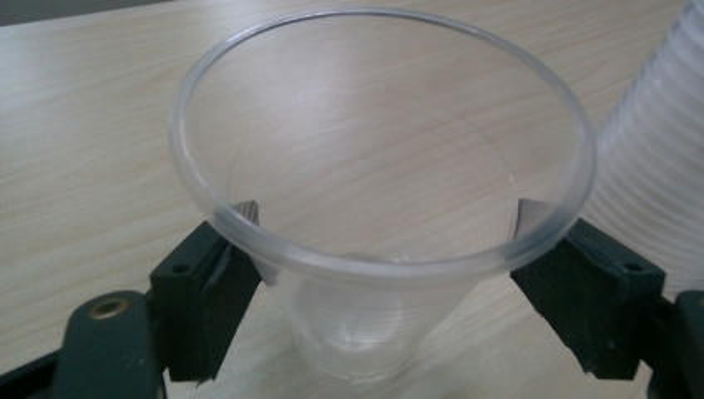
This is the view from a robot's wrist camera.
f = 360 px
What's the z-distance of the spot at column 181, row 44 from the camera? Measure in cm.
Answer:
around 24.7 cm
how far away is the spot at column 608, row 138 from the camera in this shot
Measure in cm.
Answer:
around 13.3 cm
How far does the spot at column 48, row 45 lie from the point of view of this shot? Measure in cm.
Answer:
around 23.8 cm
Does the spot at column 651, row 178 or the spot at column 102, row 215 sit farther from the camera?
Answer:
the spot at column 102, row 215
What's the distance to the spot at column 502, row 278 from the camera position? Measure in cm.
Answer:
around 14.0 cm
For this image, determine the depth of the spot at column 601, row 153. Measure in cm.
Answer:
around 13.6 cm
